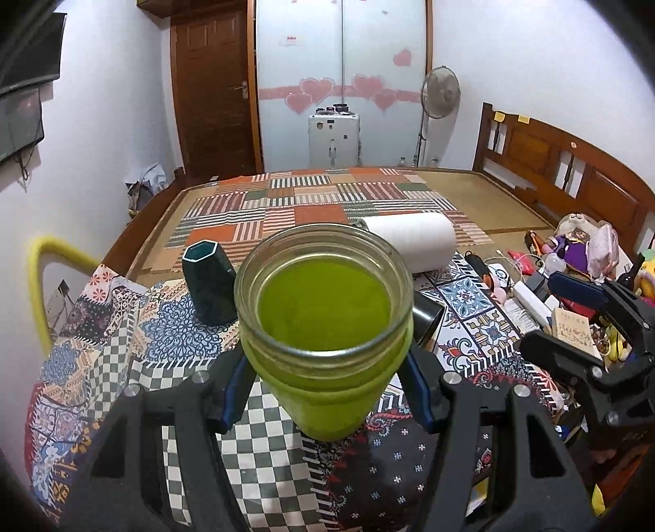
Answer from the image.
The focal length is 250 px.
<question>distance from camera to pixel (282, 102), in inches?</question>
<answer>approximately 67.7 inches</answer>
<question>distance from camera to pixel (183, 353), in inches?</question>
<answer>approximately 9.8 inches</answer>
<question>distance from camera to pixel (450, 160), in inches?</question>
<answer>approximately 71.2 inches</answer>
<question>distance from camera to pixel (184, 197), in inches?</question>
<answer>approximately 43.8 inches</answer>
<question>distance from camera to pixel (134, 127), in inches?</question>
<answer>approximately 54.3 inches</answer>
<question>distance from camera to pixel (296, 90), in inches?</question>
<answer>approximately 65.8 inches</answer>
